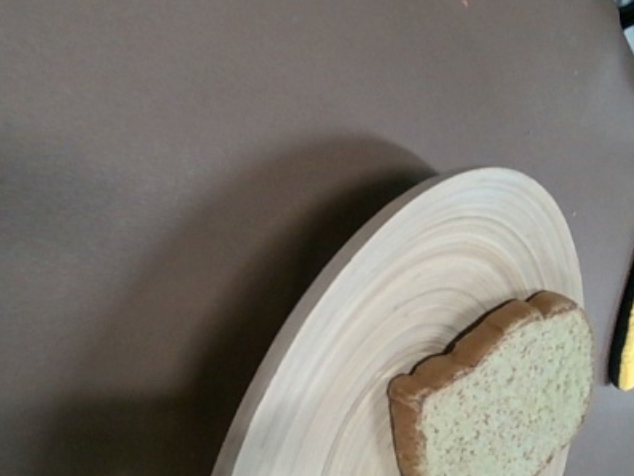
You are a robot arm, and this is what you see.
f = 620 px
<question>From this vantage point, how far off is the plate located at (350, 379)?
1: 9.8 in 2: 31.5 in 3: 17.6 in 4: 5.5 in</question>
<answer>1: 9.8 in</answer>
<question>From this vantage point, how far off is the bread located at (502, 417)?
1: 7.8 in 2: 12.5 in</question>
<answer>2: 12.5 in</answer>
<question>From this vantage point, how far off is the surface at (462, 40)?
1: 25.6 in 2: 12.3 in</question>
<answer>2: 12.3 in</answer>
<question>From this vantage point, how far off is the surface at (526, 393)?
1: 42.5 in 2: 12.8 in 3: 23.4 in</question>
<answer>2: 12.8 in</answer>
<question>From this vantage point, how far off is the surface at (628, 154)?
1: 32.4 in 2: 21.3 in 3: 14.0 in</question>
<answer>2: 21.3 in</answer>
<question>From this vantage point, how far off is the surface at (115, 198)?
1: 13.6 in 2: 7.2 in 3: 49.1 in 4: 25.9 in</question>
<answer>2: 7.2 in</answer>
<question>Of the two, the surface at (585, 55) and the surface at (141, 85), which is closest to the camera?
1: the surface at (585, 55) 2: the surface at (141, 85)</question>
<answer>2: the surface at (141, 85)</answer>
